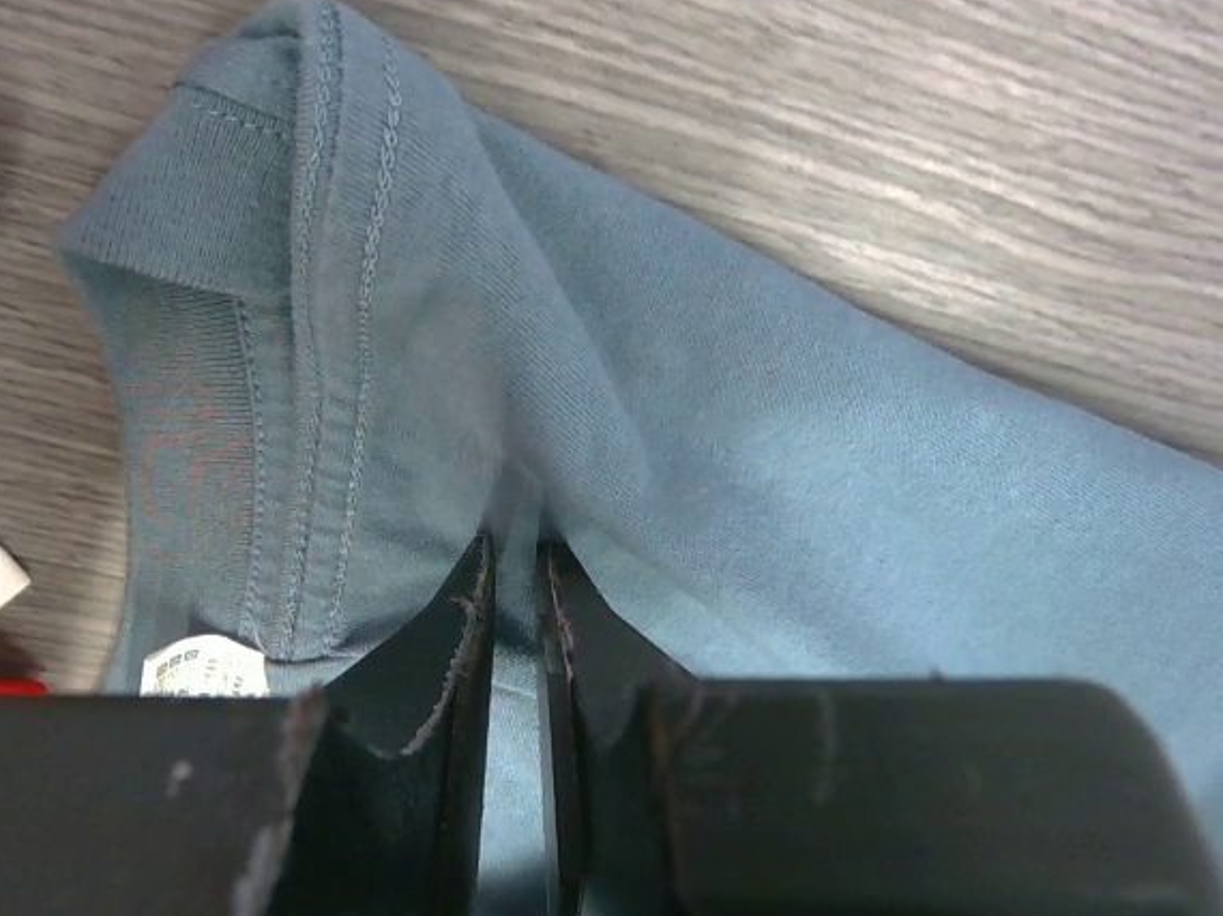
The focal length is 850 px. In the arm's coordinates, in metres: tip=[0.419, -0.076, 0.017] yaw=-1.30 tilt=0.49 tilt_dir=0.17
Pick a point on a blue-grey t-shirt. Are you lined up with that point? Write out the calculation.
Blue-grey t-shirt: pixel (773, 473)
Spot straight below the gripper: (517, 540)
Offset right in the picture ~ 0.047 m
Offset up in the picture ~ 0.011 m
Picture right, in the arm's axes = (cos(yaw), sin(yaw)) = (cos(-1.30), sin(-1.30)) = (0.267, -0.964)
Picture up, in the arm's axes = (-sin(yaw), cos(yaw)) = (0.964, 0.267)
Move = offset right * picture right + offset up * picture up = 0.047 * (0.267, -0.964) + 0.011 * (0.964, 0.267) = (0.023, -0.042) m
Target = tip + move = (0.419, -0.076) + (0.023, -0.042) = (0.442, -0.118) m
Length of the move = sqrt(0.023**2 + (-0.042)**2) = 0.048 m
Lined up (within 0.02 m)? 0.048 >= 0.02, so no
